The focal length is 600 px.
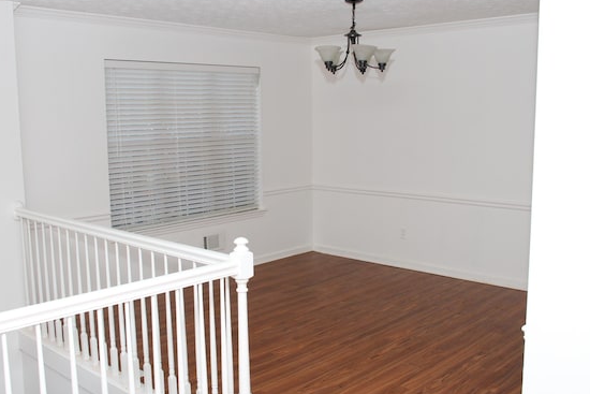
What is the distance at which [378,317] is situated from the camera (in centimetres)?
487

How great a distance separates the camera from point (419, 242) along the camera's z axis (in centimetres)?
628

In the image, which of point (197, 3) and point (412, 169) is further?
point (412, 169)

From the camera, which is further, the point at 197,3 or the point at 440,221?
the point at 440,221

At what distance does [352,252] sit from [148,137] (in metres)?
2.69

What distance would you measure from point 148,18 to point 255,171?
6.76 ft

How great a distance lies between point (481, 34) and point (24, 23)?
3.94 metres

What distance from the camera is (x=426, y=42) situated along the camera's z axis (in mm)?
5981

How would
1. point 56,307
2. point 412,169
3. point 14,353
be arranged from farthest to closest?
point 412,169
point 14,353
point 56,307

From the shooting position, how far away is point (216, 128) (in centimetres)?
607

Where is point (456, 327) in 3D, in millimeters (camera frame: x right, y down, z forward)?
(1231, 999, 4628)

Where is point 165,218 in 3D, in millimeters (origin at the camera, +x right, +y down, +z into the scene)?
(-1225, 203, 5675)

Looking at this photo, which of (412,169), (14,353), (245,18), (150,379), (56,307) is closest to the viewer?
(56,307)

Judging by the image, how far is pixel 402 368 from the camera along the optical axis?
12.8 ft

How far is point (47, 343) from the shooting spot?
385cm

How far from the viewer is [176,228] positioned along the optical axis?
5.76m

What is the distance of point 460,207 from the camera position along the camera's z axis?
5.95 m

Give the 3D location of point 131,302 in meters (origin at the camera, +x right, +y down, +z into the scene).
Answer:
(-0.61, 0.39, 2.22)

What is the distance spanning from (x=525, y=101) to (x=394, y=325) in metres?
2.36

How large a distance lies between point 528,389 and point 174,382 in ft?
5.33

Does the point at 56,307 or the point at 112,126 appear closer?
the point at 56,307

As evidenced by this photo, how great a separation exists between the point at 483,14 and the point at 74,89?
11.5 feet

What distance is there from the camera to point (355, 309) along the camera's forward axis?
5.06 m
